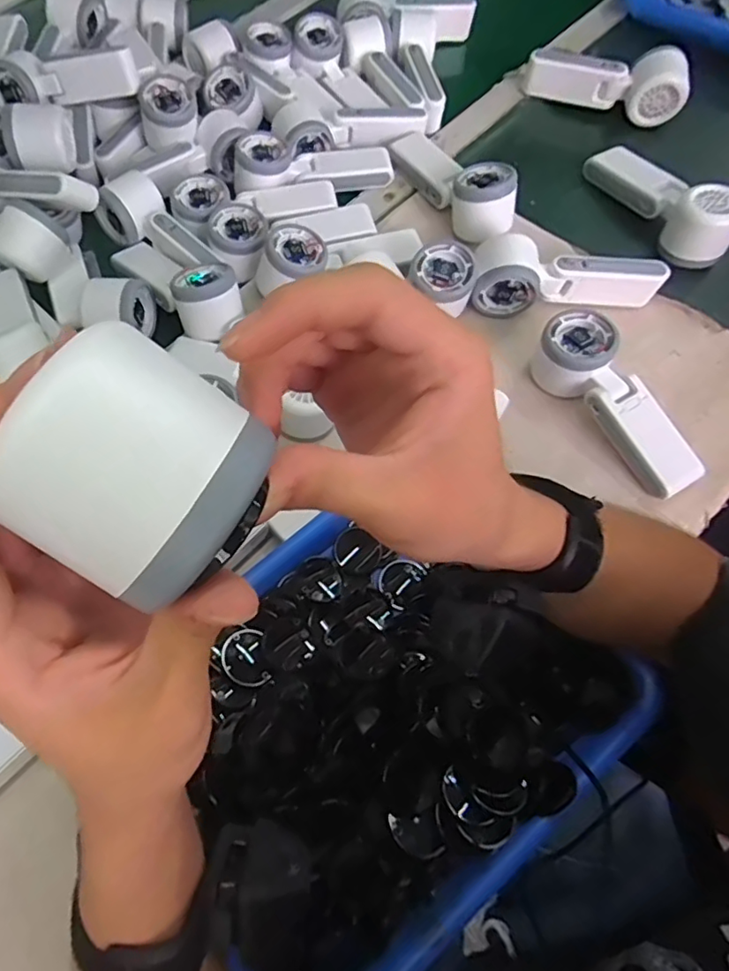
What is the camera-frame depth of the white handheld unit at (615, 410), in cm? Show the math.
Opposite edges: (551, 318), (667, 499)
Real span across the view ≈ 18.0 cm
Span in the image = √((667 − 551)² + (499 − 318)²) = 215 px
Focal length ≈ 570 px
Depth = focal length × real span ÷ span in the image = 570 × 18.0 ÷ 215 = 47.7 cm
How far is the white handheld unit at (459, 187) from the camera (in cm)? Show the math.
Opposite edges: (389, 153), (516, 198)
Real span across the view ≈ 14.0 cm
Span in the image = √((516 − 389)² + (198 − 153)²) = 135 px
Depth = focal length × real span ÷ span in the image = 570 × 14.0 ÷ 135 = 59.1 cm
